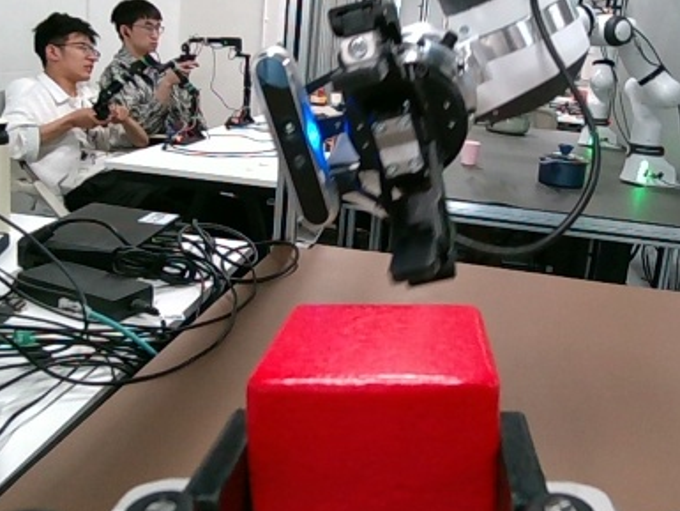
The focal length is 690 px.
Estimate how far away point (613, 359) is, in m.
1.01
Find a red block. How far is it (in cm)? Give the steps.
Position in the image: (373, 432)
Opposite edges: (248, 453), (497, 453)
Apparent span = 497 - 248 = 249 px
Physical span ~ 5.0 cm
Distance from the camera = focal length * physical span / apparent span = 690 * 5.0 / 249 = 13.9 cm
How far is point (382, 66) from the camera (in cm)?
42.1
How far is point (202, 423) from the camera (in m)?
0.73
